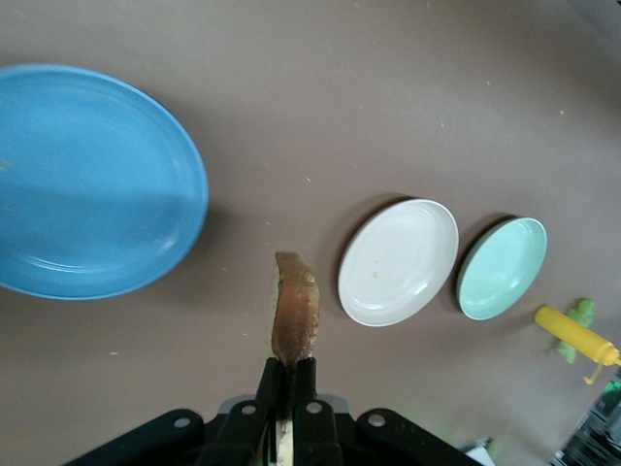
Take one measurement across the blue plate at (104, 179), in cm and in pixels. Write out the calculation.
Physical size ~ 19.9 cm
Opposite edges: (103, 75), (103, 296)
Size in pixels = 296 - 75 = 221 px
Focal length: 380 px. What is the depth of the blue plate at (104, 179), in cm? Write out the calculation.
Distance = focal length * physical size / size in pixels = 380 * 19.9 / 221 = 34.2 cm
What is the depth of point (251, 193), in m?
0.404
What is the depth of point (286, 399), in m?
0.144
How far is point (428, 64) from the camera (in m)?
0.430
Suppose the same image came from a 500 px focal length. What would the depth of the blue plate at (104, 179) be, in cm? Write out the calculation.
Distance = focal length * physical size / size in pixels = 500 * 19.9 / 221 = 45.0 cm
